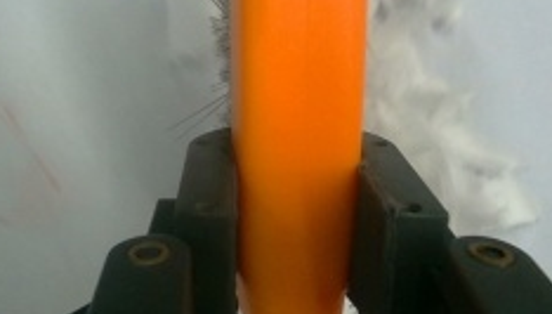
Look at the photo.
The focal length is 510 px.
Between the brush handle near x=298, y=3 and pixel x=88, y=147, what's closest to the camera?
the brush handle near x=298, y=3
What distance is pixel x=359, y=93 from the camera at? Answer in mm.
89 mm
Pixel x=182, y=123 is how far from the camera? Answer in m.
0.201 m
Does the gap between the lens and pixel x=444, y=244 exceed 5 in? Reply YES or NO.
NO
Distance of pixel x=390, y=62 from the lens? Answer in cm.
22.0 cm
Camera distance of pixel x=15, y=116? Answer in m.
0.191 m
